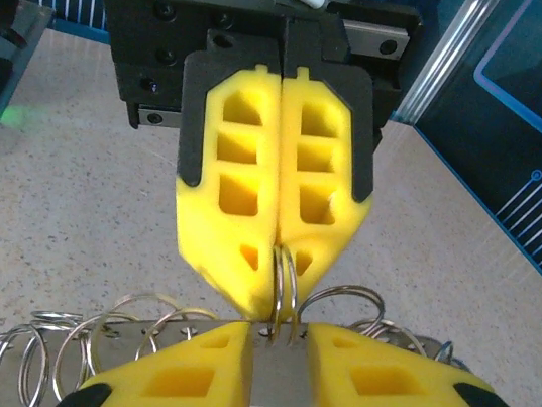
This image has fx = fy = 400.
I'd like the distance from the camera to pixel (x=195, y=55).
Measured from the camera, pixel (x=195, y=55) is 106mm away.
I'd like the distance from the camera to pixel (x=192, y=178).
Measured from the camera, pixel (x=192, y=178) is 95mm away.
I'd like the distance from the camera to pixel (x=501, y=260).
Measured from the camera, pixel (x=501, y=260) is 560mm away.
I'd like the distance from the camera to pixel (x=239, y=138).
Measured from the camera, pixel (x=239, y=138) is 101mm away.
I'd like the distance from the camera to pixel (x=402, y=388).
Measured from the camera, pixel (x=402, y=388) is 70mm away.
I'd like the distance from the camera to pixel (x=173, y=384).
Measured from the camera, pixel (x=173, y=384) is 72mm away.
